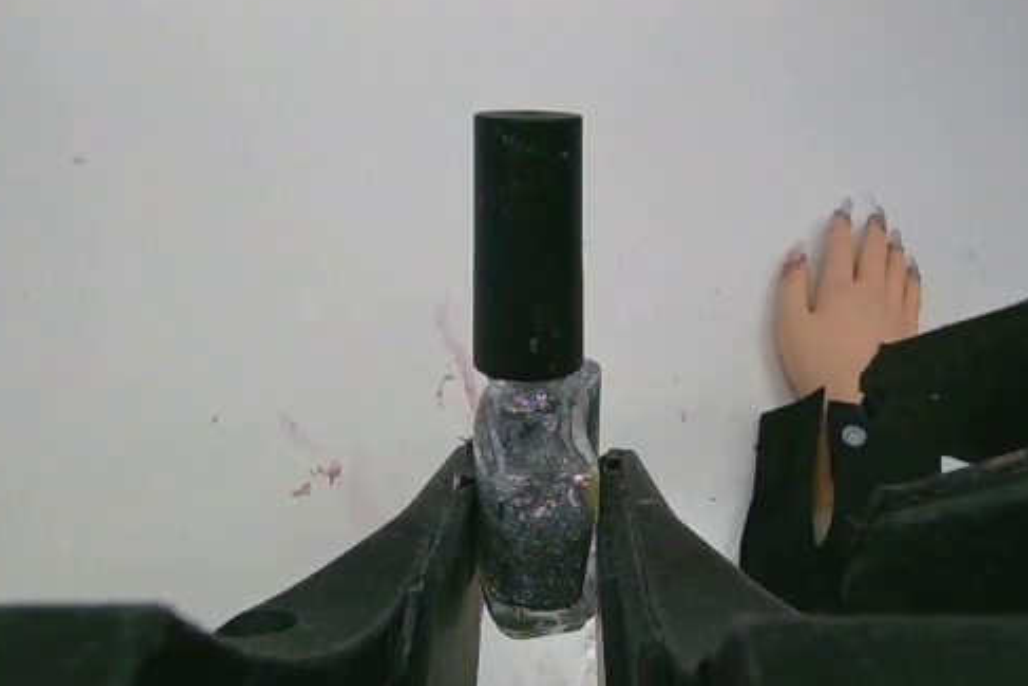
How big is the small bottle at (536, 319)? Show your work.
True size ≈ 7.4 cm
Edge pixels: (536, 112), (536, 636)
Size in pixels = 636 − 112 = 524 px
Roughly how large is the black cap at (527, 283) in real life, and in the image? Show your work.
True size ≈ 3.5 cm
Edge pixels: (527, 112), (527, 380)
Size in pixels = 380 − 112 = 268 px
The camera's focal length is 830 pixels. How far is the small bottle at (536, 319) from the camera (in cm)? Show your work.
Depth = focal length × true size / size in pixels = 830 × 7.4 / 524 = 11.7 cm
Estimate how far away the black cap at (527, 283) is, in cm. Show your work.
Depth = focal length × true size / size in pixels = 830 × 3.5 / 268 = 10.8 cm
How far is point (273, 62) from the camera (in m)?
0.521
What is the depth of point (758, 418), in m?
0.463
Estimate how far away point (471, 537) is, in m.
0.113
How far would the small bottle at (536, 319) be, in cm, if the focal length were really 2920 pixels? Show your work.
Depth = focal length × true size / size in pixels = 2920 × 7.4 / 524 = 41.2 cm
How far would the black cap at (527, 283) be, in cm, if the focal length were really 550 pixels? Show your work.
Depth = focal length × true size / size in pixels = 550 × 3.5 / 268 = 7.2 cm
